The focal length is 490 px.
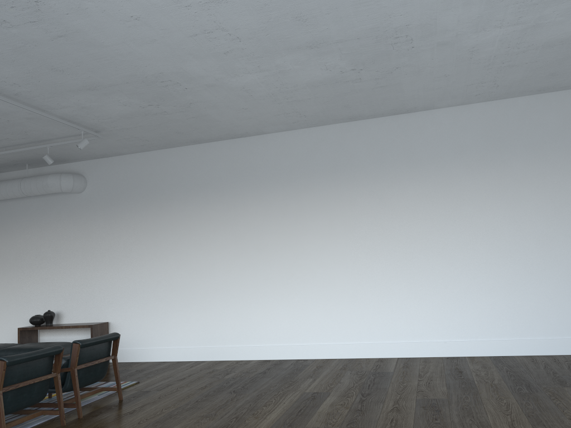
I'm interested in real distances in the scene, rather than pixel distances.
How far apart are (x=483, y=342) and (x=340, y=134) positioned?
10.8 ft

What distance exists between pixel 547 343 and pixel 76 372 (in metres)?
5.28

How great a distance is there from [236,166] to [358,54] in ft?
10.1

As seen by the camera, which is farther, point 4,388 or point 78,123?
point 78,123

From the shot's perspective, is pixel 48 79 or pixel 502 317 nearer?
pixel 48 79

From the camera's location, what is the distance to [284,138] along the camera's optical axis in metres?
7.16

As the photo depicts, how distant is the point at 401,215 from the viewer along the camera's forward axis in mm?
6595

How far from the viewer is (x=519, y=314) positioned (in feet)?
20.0

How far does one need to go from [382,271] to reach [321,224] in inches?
41.3

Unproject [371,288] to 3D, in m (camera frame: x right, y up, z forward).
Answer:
(1.15, -1.00, 6.62)

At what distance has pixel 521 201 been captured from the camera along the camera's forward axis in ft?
20.3

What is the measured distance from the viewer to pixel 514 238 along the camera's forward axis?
6180mm

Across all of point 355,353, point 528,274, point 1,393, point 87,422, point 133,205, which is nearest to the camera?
point 1,393

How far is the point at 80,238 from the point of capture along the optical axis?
7.97 metres

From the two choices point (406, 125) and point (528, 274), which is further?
point (406, 125)

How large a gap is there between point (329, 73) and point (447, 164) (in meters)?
2.28

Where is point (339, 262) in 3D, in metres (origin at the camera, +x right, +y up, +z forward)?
(0.74, -0.67, 6.77)

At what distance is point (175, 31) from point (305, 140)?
10.7 ft

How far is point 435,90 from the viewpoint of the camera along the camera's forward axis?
5876 millimetres

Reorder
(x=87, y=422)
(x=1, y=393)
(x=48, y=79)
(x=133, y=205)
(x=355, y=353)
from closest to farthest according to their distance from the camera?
(x=1, y=393), (x=87, y=422), (x=48, y=79), (x=355, y=353), (x=133, y=205)

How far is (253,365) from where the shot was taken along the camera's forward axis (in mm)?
6576

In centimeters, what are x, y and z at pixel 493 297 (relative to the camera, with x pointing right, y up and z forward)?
(260, -104, 618)

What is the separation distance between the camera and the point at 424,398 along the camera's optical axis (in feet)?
14.6
